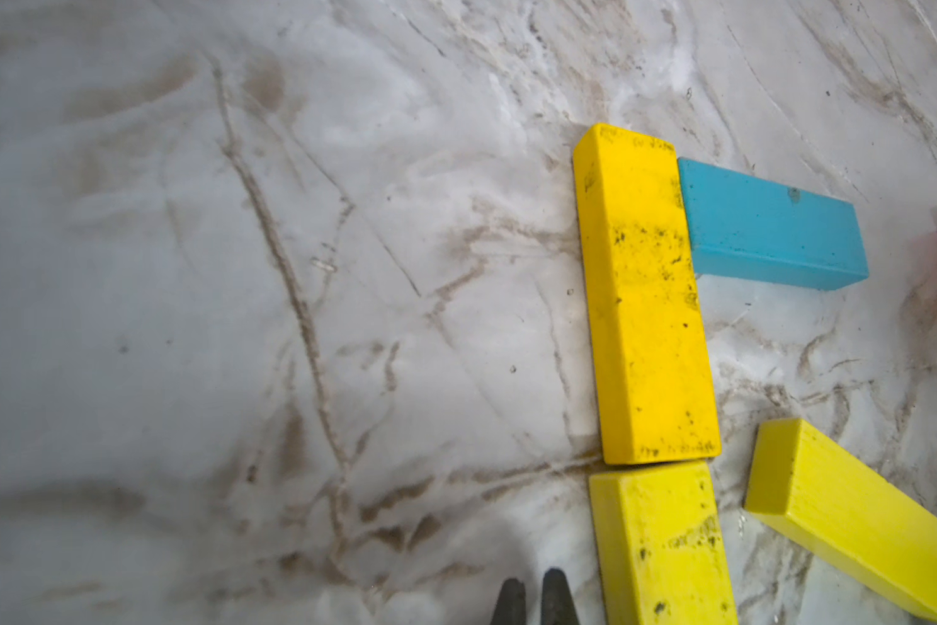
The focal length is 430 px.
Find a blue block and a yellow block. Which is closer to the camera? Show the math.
Blue block: at (774, 232), depth ~ 14.3 cm
Yellow block: at (665, 581), depth ~ 9.9 cm
Depths: 9.9 < 14.3
Closer to the camera: yellow block
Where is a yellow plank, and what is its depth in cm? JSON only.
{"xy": [817, 494], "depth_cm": 12.5}
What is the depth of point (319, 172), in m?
0.101
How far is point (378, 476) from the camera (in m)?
0.093
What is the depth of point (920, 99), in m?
0.249
